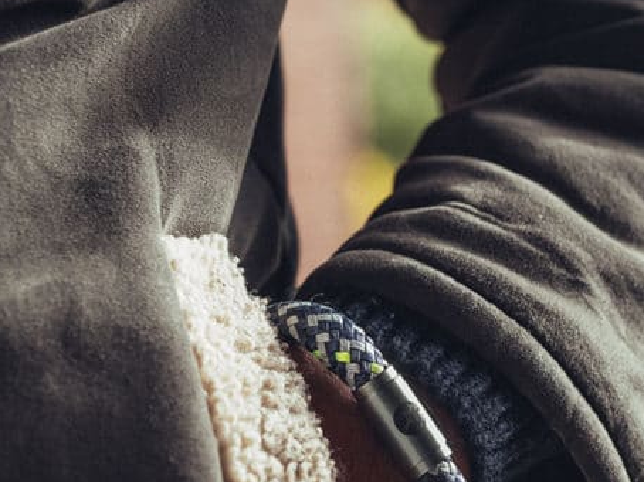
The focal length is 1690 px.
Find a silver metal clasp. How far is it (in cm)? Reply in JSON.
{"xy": [403, 423], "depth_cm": 37.6}
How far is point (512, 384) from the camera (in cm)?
39.0
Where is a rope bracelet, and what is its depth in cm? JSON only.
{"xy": [389, 426], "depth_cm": 37.7}
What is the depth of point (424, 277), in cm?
38.2
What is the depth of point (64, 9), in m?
0.368
